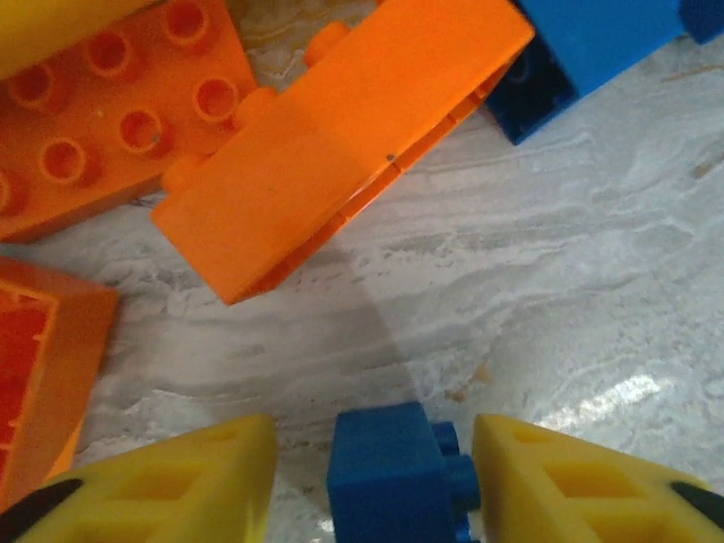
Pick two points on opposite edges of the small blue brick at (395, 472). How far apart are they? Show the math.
True size ≈ 2.5 cm
Edges: (328, 472), (474, 472)
Size in the image = 474 - 328 = 146 px
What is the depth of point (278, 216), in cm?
6.8
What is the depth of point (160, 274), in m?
0.10
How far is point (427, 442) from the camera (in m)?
0.08
